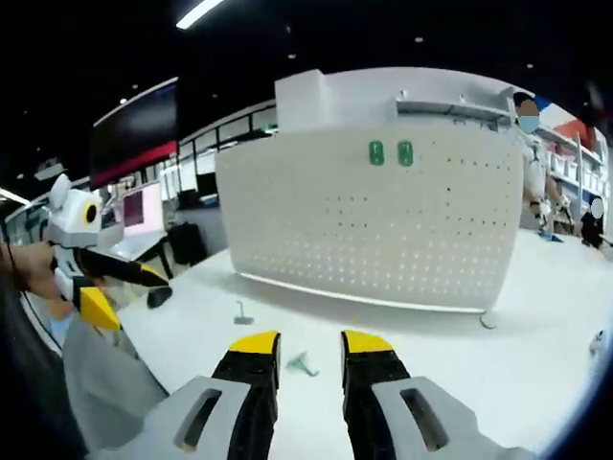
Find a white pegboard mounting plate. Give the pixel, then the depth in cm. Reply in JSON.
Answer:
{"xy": [383, 221], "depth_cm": 35.9}

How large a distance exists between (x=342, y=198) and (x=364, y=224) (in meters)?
0.065

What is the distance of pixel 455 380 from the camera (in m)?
0.192

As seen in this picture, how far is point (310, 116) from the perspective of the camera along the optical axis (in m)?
2.469

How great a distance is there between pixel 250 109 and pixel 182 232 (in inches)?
111.17

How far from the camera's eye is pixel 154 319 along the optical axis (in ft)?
1.230

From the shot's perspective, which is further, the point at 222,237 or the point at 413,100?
the point at 222,237

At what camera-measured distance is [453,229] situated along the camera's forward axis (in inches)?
11.86

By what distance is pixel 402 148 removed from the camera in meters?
0.298

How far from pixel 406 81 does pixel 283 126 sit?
191.6 centimetres

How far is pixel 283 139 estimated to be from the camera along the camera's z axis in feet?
1.272

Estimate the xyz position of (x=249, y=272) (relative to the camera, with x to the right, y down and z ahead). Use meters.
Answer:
(-0.178, 0.104, 0.573)

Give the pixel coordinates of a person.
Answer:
(530, 152)

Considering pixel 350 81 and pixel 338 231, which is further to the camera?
pixel 350 81

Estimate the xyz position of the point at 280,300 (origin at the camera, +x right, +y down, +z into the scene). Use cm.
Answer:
(-7.2, 15.1, 46.6)

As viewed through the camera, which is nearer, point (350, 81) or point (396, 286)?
point (396, 286)

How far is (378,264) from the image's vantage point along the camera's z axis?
0.390 metres

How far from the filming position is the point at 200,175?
2.665 metres

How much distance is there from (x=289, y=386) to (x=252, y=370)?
24.8 cm
